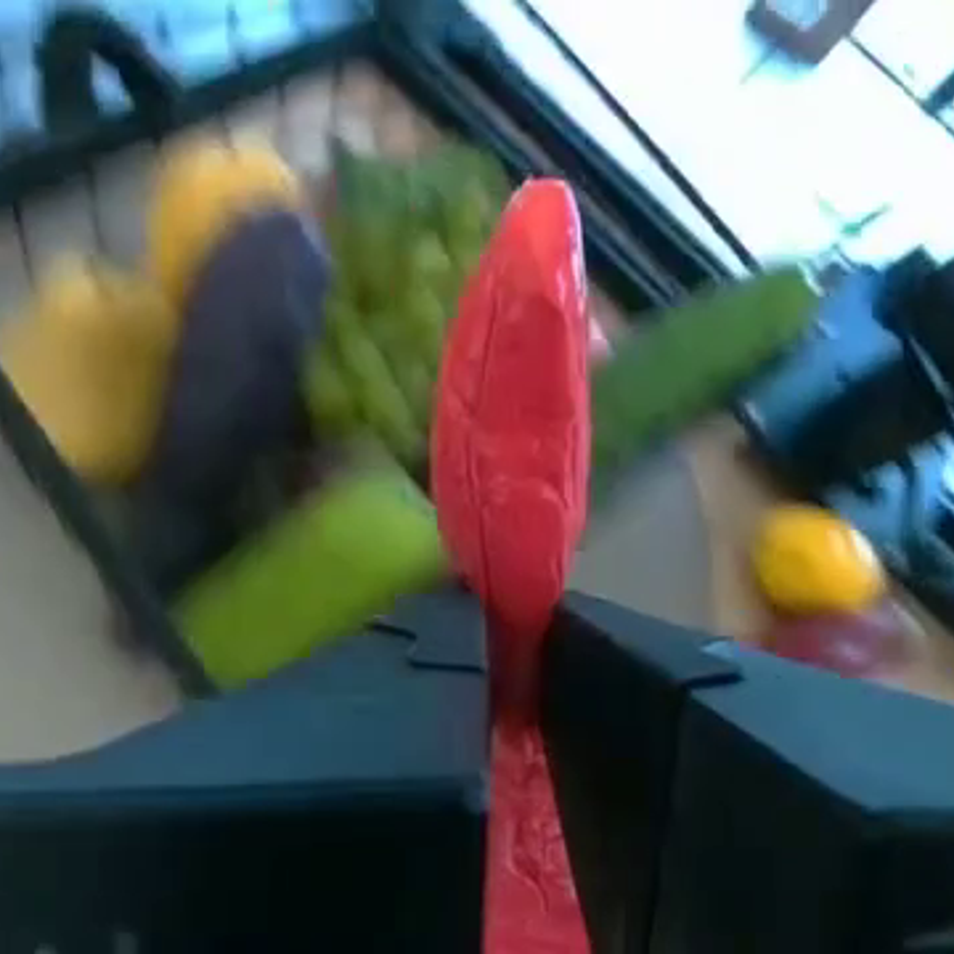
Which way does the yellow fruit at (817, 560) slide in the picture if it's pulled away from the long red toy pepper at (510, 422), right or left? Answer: Right.
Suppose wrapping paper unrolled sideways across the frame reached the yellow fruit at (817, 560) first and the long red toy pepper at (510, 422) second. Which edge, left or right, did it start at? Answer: Right.
